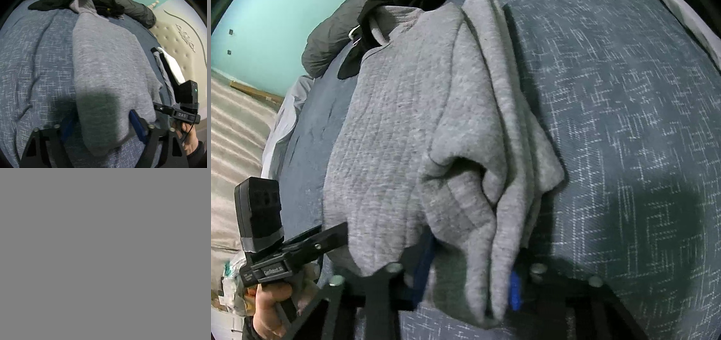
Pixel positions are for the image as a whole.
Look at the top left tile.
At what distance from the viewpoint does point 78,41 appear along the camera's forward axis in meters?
0.116

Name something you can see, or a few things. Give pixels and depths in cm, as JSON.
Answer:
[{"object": "blue woven bedspread", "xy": [36, 64], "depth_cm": 9.4}]

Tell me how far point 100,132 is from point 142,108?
0.082 meters

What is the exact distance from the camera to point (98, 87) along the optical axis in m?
0.105

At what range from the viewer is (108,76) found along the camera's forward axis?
114mm

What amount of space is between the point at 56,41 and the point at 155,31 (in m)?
0.943

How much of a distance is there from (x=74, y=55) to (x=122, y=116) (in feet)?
0.382

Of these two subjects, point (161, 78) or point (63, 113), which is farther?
point (161, 78)

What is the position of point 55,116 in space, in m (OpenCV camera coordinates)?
(-0.064, 0.035, 0.091)

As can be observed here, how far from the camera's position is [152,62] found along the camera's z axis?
1.097 feet

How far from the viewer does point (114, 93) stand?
0.110 m

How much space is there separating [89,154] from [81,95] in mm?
91

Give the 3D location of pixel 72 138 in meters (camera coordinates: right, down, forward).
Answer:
(-0.043, 0.066, 0.093)

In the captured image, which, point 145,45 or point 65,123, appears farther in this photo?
point 145,45

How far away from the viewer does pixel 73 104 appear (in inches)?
4.30

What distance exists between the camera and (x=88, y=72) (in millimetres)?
107

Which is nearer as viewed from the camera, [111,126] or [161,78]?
[111,126]

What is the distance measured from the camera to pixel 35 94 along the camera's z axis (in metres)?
0.085
